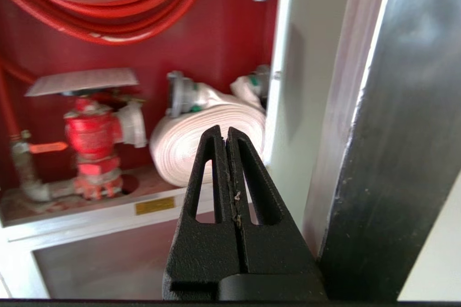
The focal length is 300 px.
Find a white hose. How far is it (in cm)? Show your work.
Position in the image: (177, 134)
Endpoints: (150, 152), (260, 106)
Apparent size = √((260 - 150)² + (152 - 106)²) = 119 px
True size ≈ 28.0 cm
Depth = focal length × true size / apparent size = 300 × 28.0 / 119 = 70.6 cm
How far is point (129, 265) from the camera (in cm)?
73.8
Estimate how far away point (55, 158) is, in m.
0.71
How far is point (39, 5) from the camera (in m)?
0.52
